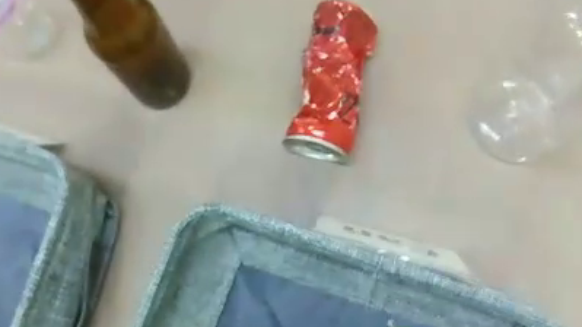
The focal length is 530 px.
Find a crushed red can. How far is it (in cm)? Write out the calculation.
Position in the image: (328, 81)
Edge pixels: (302, 73), (362, 86)
Size in the image = sqrt((362 - 302)^2 + (86 - 73)^2) = 61 px
Real size ≈ 4.7 cm
Depth = focal length * real size / size in the image = 530 * 4.7 / 61 = 40.8 cm
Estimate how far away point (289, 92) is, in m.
0.428
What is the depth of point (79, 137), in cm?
45.4
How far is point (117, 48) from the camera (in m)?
0.338
